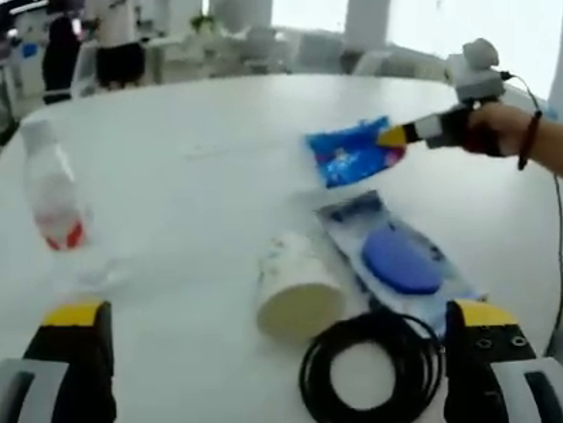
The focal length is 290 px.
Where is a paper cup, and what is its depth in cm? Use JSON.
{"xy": [299, 298], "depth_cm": 20.0}
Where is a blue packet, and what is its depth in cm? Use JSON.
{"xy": [348, 155], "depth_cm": 35.0}
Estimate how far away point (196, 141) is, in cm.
53.9
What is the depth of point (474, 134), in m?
0.278
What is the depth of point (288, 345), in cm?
21.6
